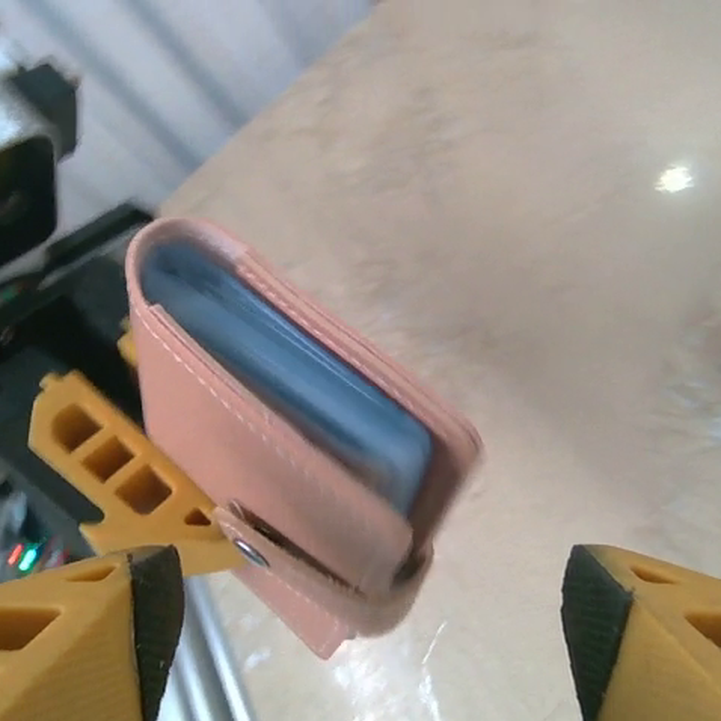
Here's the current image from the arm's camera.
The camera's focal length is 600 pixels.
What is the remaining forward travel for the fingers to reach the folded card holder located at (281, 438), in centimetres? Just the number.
1.0

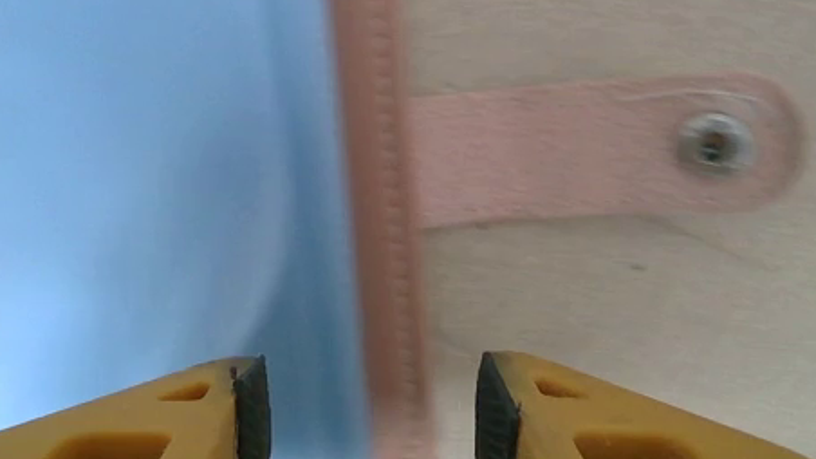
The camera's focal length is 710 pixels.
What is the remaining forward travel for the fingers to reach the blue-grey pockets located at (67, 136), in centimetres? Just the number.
2.3

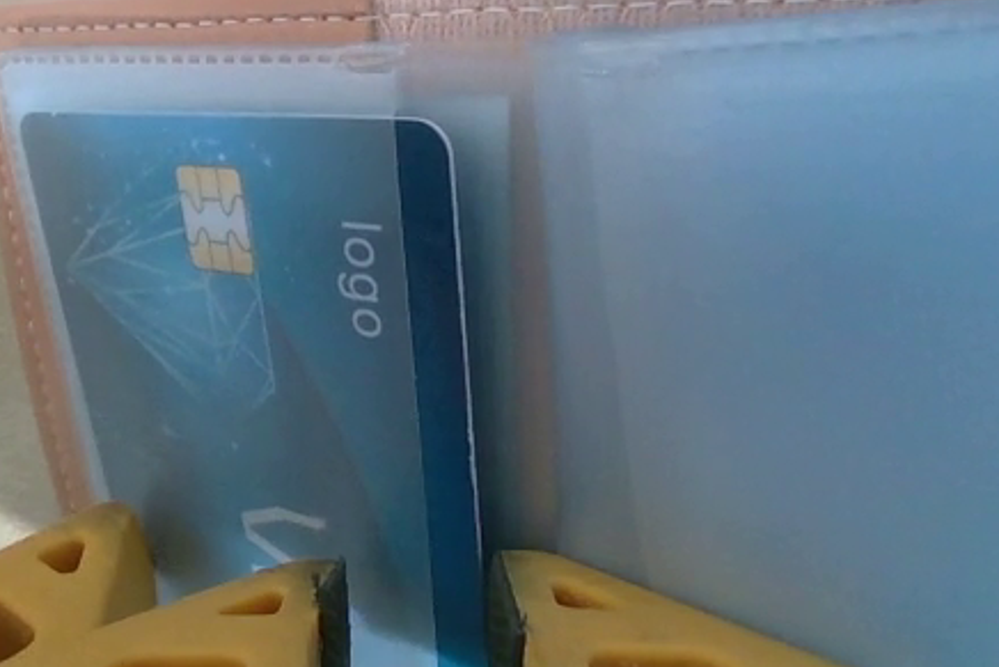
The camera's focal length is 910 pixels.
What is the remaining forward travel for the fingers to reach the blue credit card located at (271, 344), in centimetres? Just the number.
1.1

